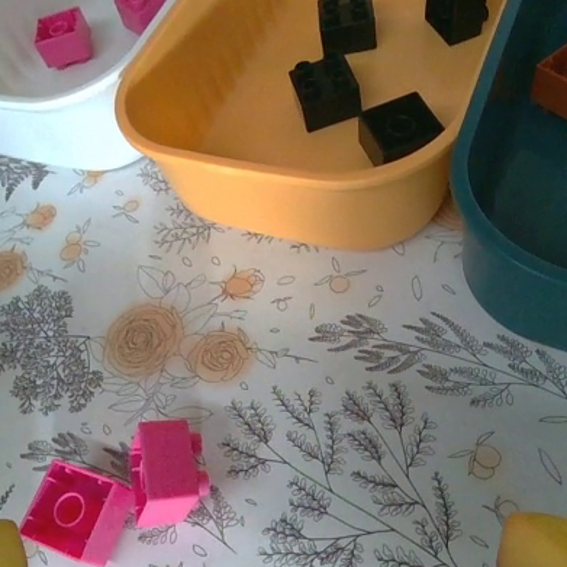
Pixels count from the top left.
<question>What width must the gripper clear to close on the pink lego at (63, 34)?</question>
<answer>3.7 cm</answer>
<question>What's the spatial distance between the pink lego at (63, 34) and the orange tray at (208, 106)?</question>
<answer>13.7 cm</answer>
